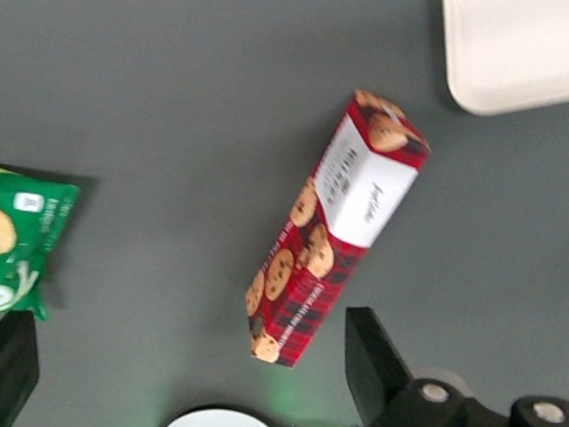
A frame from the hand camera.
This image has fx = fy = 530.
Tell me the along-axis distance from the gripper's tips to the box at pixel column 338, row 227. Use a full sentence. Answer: Moving straight along its axis, the tool tip reaches the level of the box after 0.225 meters.
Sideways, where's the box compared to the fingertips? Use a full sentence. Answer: With respect to the gripper tips, the lateral displacement of the box is 0.097 meters right.
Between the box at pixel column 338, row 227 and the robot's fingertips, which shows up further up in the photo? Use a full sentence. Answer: In the photo, the box at pixel column 338, row 227 appears further up.
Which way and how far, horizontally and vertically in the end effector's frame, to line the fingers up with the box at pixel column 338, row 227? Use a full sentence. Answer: In the end effector's frame, pointing the fingers straight at the box at pixel column 338, row 227 calls for a shift of 0.097 meters right and 0.051 meters down.
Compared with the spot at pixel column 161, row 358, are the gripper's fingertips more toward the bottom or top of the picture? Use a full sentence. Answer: The gripper's fingertips are nearer the top of the picture than the spot at pixel column 161, row 358.
